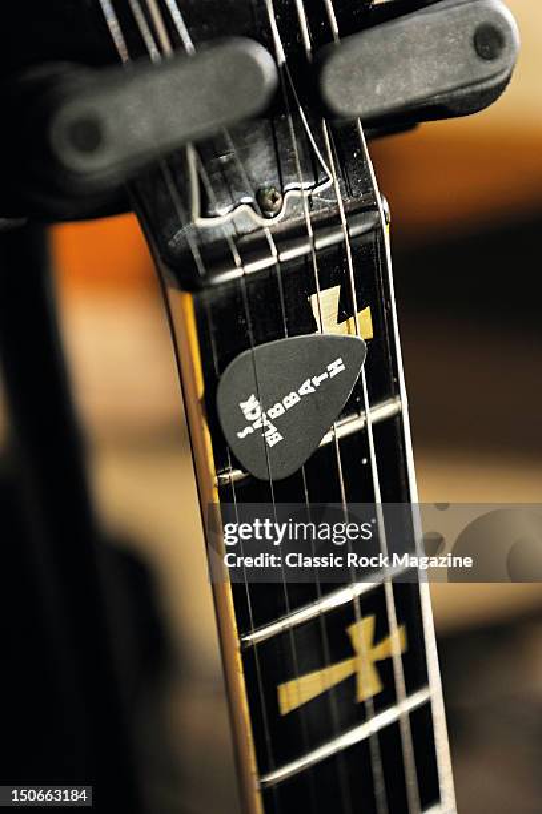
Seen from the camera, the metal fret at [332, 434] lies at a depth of 31cm.
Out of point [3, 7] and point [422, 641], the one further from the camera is point [422, 641].
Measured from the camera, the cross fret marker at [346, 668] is 33cm away.
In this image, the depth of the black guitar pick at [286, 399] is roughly 30cm.
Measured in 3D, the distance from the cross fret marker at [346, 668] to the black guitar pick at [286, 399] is 6cm.
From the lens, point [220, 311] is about 29cm away.
